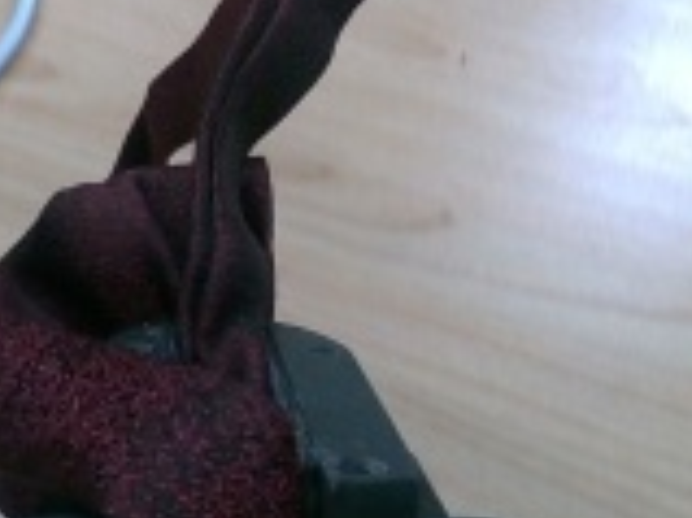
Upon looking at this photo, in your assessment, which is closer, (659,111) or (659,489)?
(659,489)

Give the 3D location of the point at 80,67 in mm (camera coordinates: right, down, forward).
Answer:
(-75, -55, 265)

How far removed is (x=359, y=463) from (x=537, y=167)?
0.636 ft

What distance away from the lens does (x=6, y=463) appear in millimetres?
86

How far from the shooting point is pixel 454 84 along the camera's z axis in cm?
27.9

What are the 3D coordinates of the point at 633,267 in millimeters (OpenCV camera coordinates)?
(67, 3, 247)

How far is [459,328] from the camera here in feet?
0.752

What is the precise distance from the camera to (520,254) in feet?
0.804

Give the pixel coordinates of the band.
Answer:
(158, 402)

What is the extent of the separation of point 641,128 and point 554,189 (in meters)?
0.035

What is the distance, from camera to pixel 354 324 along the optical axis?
22.6 cm

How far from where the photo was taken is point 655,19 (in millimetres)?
307

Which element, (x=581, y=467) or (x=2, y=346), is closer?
(x=2, y=346)

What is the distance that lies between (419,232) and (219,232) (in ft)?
0.471

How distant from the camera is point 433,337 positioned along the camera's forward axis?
227 millimetres

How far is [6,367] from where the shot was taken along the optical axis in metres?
0.088

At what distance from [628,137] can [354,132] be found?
7.2cm

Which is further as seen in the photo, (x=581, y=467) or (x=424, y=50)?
(x=424, y=50)
